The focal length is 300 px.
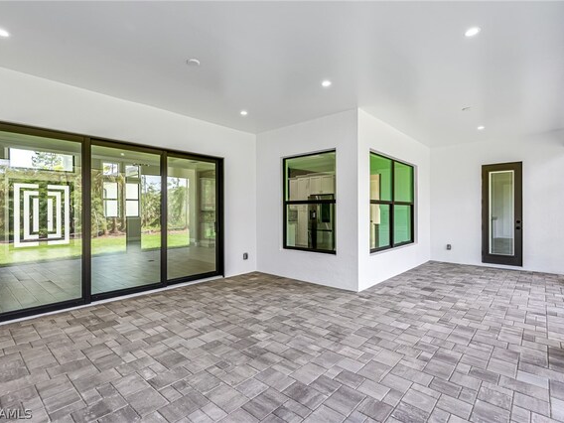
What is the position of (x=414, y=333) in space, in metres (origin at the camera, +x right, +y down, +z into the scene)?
(1.43, 1.31, 3.22)

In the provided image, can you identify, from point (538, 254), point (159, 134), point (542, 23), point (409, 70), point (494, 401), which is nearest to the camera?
point (494, 401)

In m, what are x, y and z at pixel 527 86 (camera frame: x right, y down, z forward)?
(3.23, -1.64, 3.94)

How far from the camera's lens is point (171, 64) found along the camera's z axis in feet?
10.9

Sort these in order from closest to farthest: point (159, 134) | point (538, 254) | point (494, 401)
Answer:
point (494, 401)
point (159, 134)
point (538, 254)

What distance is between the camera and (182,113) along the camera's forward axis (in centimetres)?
501

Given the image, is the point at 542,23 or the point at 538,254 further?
the point at 538,254

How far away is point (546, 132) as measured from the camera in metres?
6.18

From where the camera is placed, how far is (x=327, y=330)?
10.8 ft

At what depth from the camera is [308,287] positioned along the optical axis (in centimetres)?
510

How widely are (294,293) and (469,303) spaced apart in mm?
2506

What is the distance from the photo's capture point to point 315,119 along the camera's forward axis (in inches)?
210

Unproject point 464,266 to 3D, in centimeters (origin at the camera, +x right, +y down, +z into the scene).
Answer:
(423, 128, 695)

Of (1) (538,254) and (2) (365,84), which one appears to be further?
(1) (538,254)

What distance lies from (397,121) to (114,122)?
15.4 feet

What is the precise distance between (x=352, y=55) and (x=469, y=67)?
1.38m

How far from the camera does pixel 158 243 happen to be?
4900 mm

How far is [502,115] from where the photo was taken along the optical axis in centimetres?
512

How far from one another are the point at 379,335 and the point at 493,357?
3.21 ft

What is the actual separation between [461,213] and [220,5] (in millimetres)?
7044

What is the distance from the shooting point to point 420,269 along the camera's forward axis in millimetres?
6571

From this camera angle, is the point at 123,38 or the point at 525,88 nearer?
the point at 123,38

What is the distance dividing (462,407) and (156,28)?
12.6 ft
